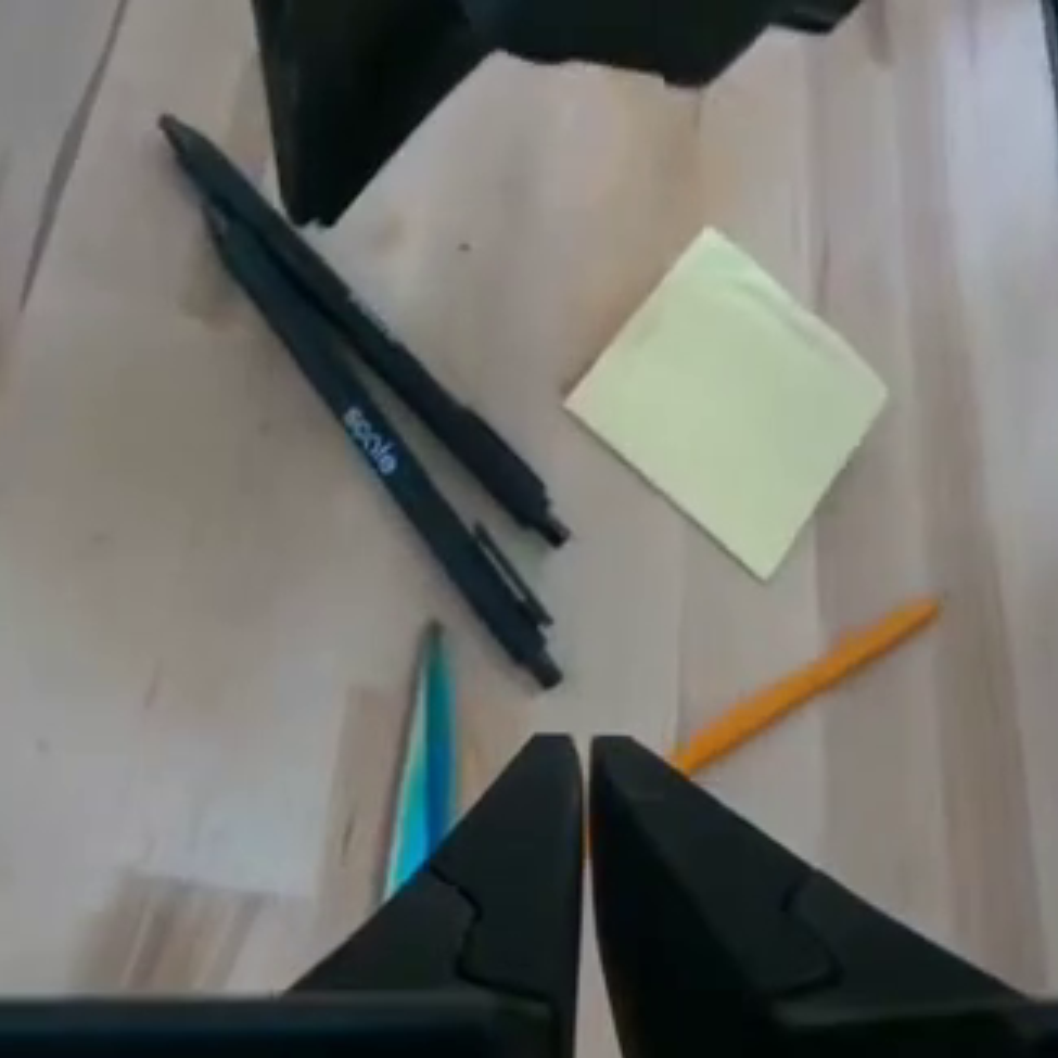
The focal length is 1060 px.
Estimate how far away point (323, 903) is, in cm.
22.1
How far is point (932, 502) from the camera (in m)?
0.342
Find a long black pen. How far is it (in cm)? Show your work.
Position in the image: (476, 568)
Opposite edges: (205, 214), (562, 678)
Span in the image = sqrt((562 - 205)**2 + (678 - 214)**2) = 585 px
Physical span ~ 14.4 cm
Distance from the camera = focal length * physical span / span in the image = 1060 * 14.4 / 585 = 26.1 cm
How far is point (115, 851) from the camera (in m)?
0.207
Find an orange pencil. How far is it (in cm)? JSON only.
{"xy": [883, 636], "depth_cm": 30.7}
